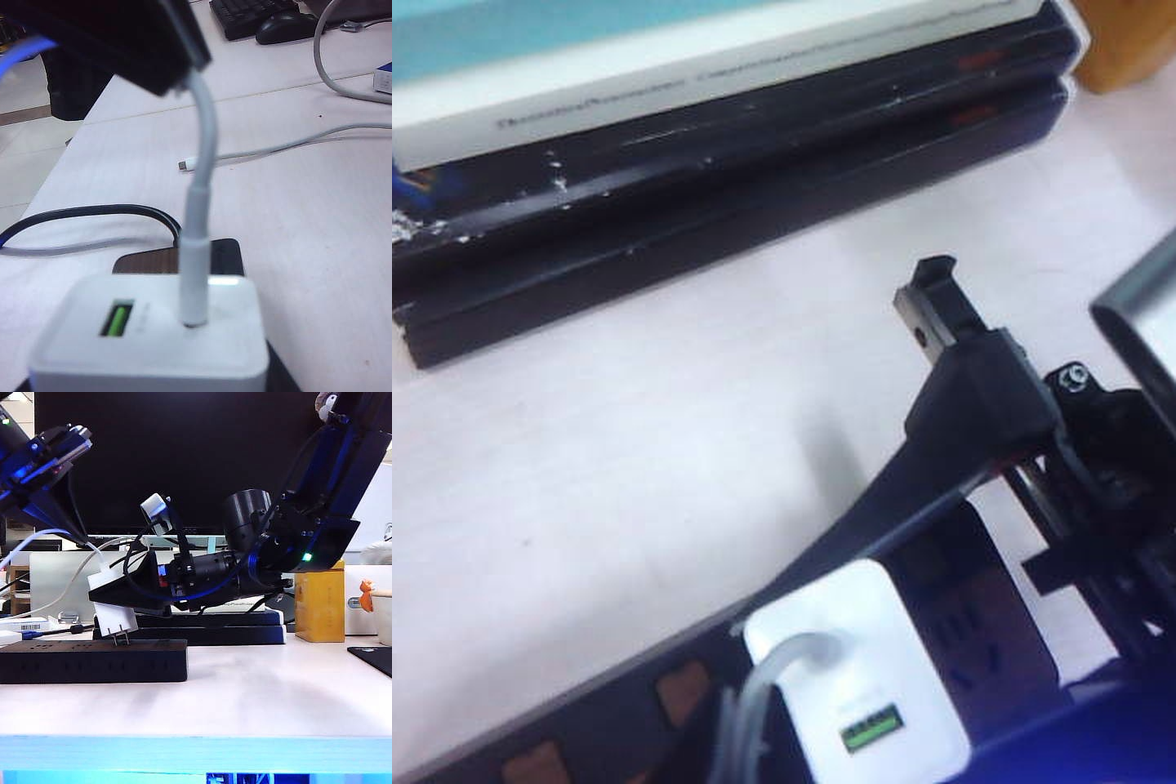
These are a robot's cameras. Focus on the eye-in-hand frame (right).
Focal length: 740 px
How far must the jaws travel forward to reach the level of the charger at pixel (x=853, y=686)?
About 3.6 centimetres

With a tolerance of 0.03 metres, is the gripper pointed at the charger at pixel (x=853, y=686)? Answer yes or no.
No

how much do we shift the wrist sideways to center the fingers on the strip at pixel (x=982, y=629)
Right 6.2 centimetres

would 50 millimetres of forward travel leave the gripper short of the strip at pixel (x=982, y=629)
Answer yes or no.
Yes

